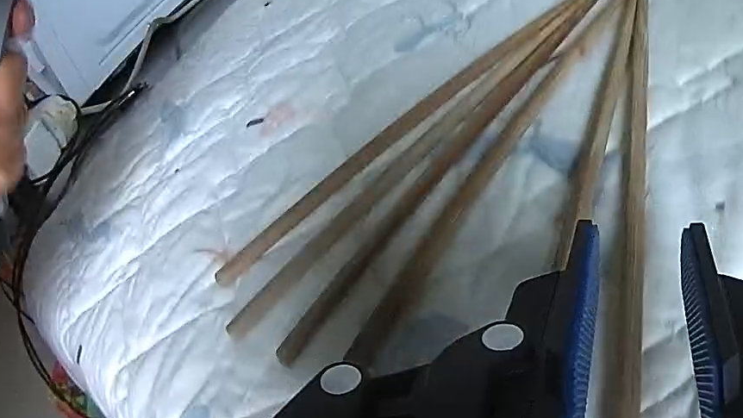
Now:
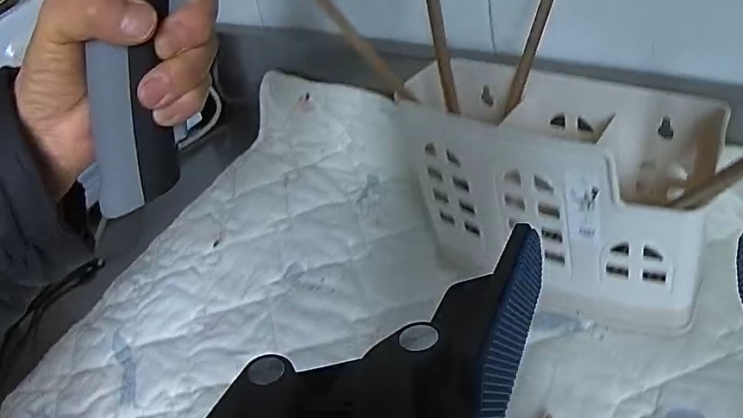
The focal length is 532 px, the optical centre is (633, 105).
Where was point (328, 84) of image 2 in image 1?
out of view
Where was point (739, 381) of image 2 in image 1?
out of view
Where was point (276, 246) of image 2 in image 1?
out of view
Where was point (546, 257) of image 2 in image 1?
out of view
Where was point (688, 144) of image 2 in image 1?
out of view
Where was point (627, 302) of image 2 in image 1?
out of view
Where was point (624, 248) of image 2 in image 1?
out of view
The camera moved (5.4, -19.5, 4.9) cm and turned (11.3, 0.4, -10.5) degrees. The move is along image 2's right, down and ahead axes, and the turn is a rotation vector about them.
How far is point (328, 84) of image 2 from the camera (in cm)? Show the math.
In image 1: out of view, so can't triangulate
Depth ~ 46.0 cm
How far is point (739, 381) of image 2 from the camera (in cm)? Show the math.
In image 1: out of view, so can't triangulate
Depth ~ 28.8 cm
